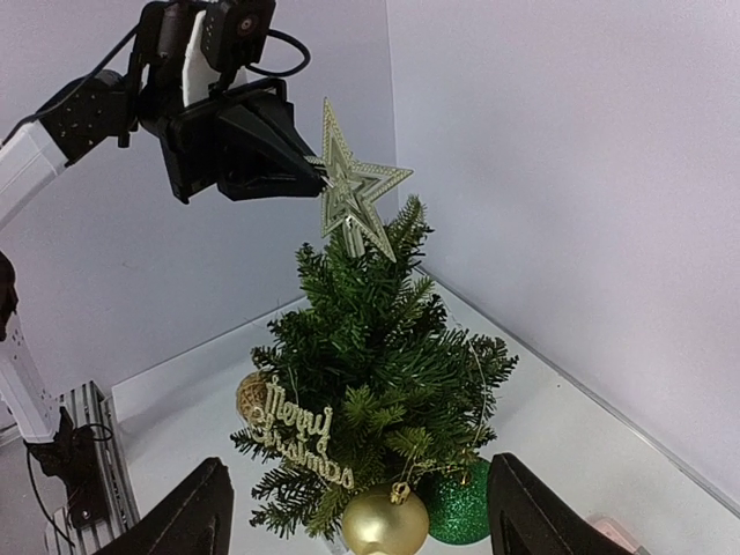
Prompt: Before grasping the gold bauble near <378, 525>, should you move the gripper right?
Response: yes

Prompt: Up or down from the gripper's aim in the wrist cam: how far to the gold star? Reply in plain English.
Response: From the hand camera's perspective, the gold star is offset from the gripper centerline by 4 cm up.

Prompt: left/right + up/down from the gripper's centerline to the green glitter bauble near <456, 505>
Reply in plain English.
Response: Depth aside, aligning with the green glitter bauble near <456, 505> needs a move of 7 cm to the right and 17 cm down.

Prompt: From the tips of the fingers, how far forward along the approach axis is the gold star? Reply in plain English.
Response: For the fingertips to be even with the gold star, the arm must advance 15 cm.

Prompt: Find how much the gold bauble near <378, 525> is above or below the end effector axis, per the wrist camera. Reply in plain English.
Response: The end-effector-frame vertical offset from the gripper line to the gold bauble near <378, 525> comes out to 14 cm down.

